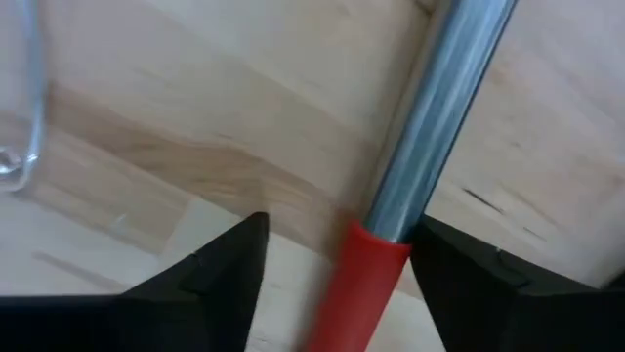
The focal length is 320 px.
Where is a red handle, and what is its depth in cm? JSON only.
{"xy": [372, 259], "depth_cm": 9.5}
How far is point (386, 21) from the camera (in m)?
0.083
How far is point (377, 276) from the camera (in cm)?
9.6
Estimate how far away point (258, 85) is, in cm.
8.5
